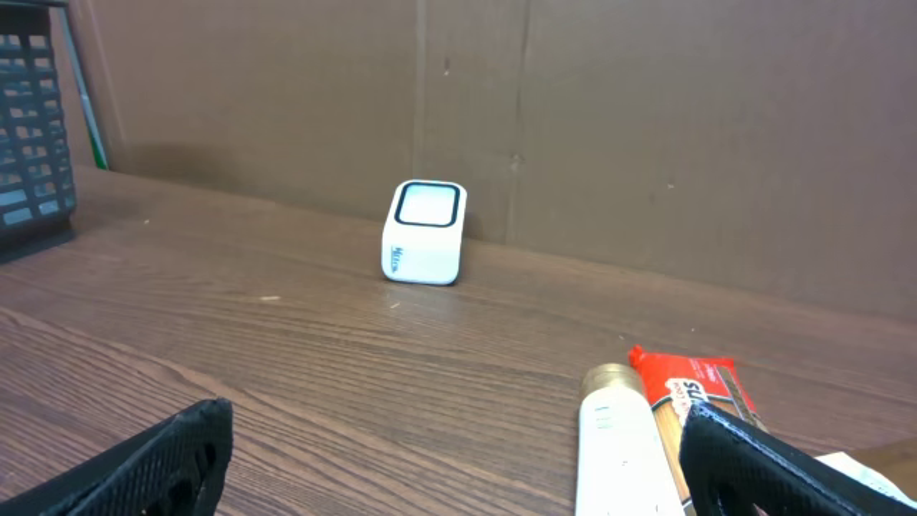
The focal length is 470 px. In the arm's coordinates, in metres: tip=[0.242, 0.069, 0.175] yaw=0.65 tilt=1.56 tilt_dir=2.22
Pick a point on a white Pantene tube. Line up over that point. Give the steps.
White Pantene tube: at (625, 485)
Going straight down, the gripper lands: below the picture
Error right in the picture ≈ 0.101 m
Error up in the picture ≈ 0.105 m
Picture right, in the arm's axes = (cos(yaw), sin(yaw)) = (cos(0.65), sin(0.65)) = (0.796, 0.605)
Picture up, in the arm's axes = (-sin(yaw), cos(yaw)) = (-0.605, 0.796)
Move = error right × picture right + error up × picture up = 0.101 × (0.796, 0.605) + 0.105 × (-0.605, 0.796) = (0.017, 0.145) m
Goal = tip + move = (0.242, 0.069) + (0.017, 0.145) = (0.259, 0.214) m
Distance to move = √(0.017² + 0.145²) = 0.146 m
Lined up already (within 0.02 m)? 0.146 ≥ 0.02, so no
